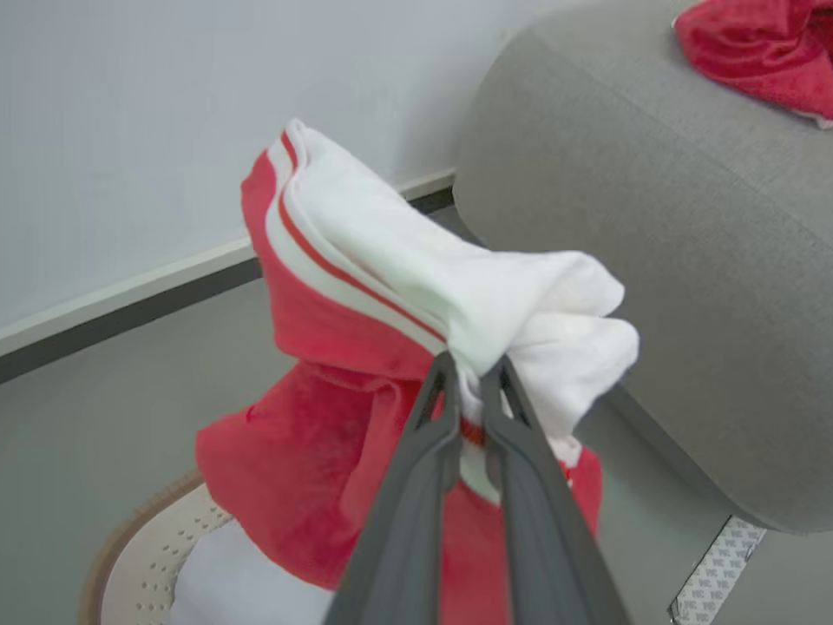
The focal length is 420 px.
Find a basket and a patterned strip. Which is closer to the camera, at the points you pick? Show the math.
Basket: pixel (141, 556), depth ≈ 29.0 cm
Patterned strip: pixel (713, 573), depth ≈ 47.5 cm
Depths: 29.0 < 47.5
Answer: basket
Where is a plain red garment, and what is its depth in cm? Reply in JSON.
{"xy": [783, 47], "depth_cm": 32.0}
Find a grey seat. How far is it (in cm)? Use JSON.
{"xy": [739, 261], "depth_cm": 32.0}
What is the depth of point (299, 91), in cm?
44.9
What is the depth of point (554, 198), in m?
0.423
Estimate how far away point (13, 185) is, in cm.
34.4
